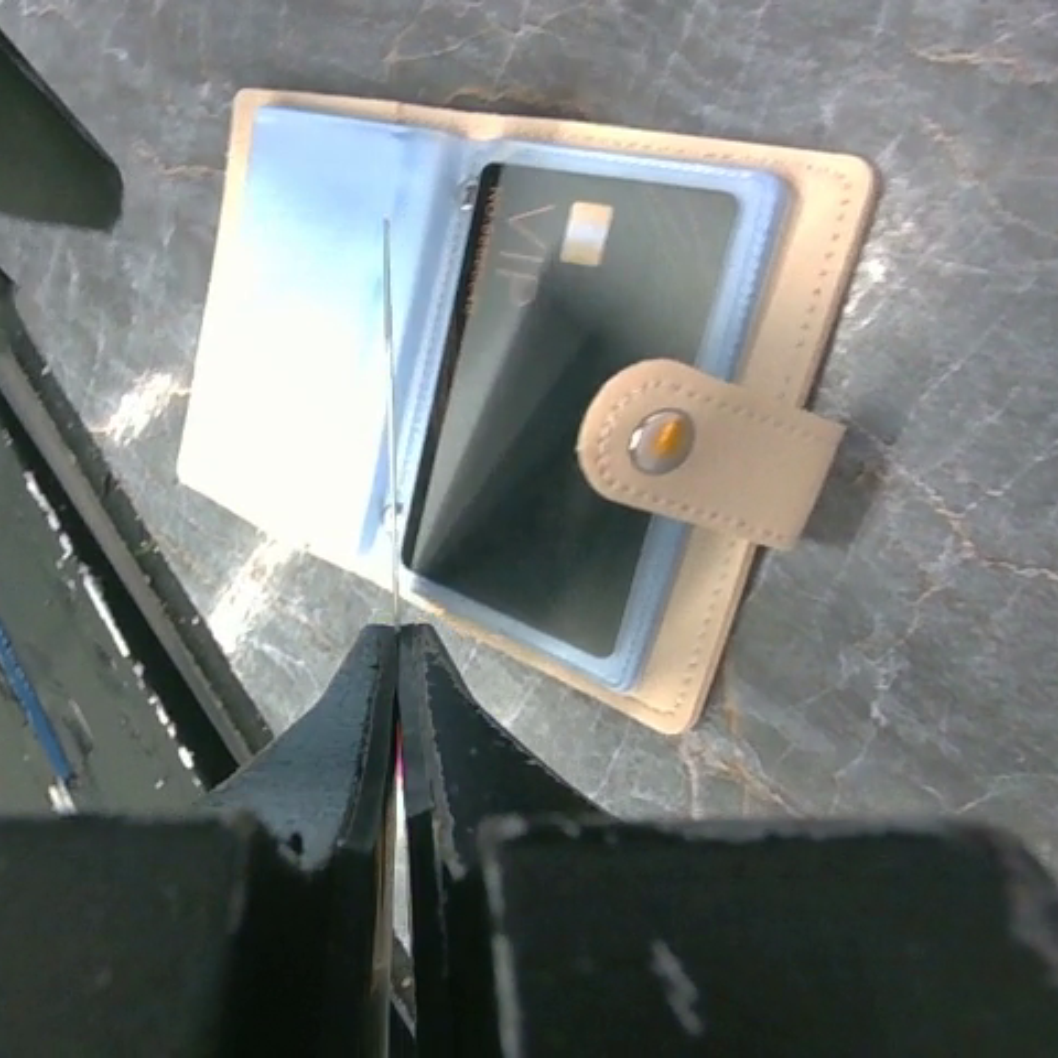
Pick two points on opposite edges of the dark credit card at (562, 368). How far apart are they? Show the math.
Actual size ≈ 8.5 cm
Edge pixels: (495, 609), (615, 180)
Apparent size = √((615 − 495)² + (609 − 180)²) = 445 px
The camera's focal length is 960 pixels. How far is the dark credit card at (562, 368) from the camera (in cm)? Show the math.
Distance from the camera = focal length × actual size ÷ apparent size = 960 × 8.5 ÷ 445 = 18.3 cm
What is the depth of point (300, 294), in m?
0.23
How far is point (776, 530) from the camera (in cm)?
15.2
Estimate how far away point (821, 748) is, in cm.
16.3
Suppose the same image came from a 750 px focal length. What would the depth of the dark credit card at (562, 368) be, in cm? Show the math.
Distance from the camera = focal length × actual size ÷ apparent size = 750 × 8.5 ÷ 445 = 14.3 cm
